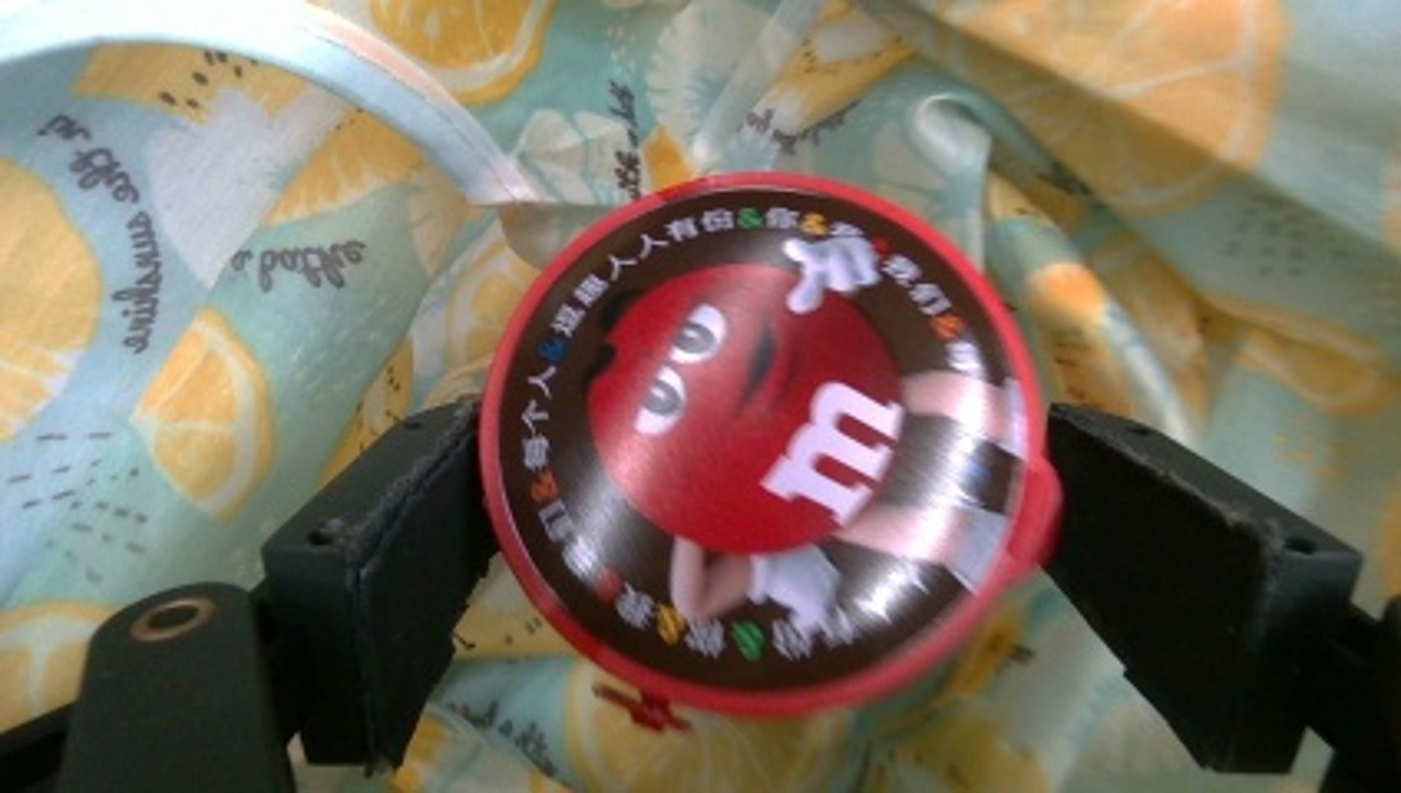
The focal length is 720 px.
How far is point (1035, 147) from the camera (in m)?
0.128
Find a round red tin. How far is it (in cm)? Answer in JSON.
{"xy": [761, 444], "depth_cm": 7.8}
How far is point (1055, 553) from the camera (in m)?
0.089
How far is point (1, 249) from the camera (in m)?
0.093
